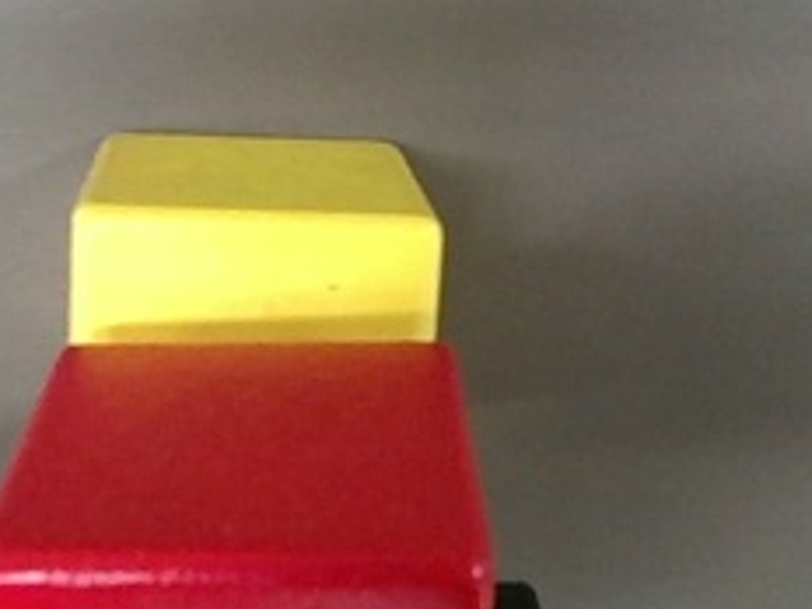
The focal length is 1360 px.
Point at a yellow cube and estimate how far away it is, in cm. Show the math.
Location: (253, 236)
Opposite edges: (71, 239), (442, 239)
Size in the image = 442 - 71 = 371 px
Physical size ≈ 4.8 cm
Distance = focal length * physical size / size in the image = 1360 * 4.8 / 371 = 17.6 cm
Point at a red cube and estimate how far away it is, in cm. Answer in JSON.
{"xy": [222, 495], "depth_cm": 13.5}
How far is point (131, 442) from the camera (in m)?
0.145
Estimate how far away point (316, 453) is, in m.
0.144
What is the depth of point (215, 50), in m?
0.226
